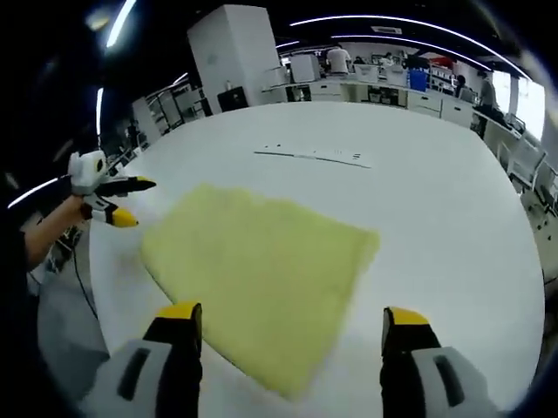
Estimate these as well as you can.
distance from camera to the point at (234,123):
30.6 inches
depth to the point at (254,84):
84.6 inches
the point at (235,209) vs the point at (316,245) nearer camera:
the point at (316,245)
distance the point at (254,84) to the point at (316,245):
114.4 inches
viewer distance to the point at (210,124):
37.0 inches
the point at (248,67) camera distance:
76.2 inches
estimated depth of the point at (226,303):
7.4 inches
